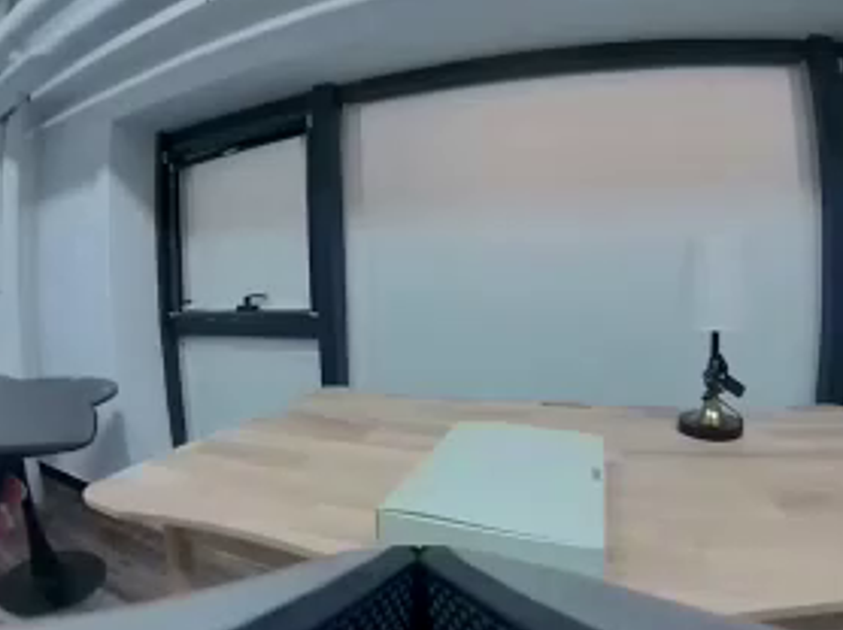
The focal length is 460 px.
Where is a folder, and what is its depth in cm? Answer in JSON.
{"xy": [507, 486], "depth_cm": 53.0}
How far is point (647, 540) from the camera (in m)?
0.476
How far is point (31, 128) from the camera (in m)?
1.789
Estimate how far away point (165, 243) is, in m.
1.900
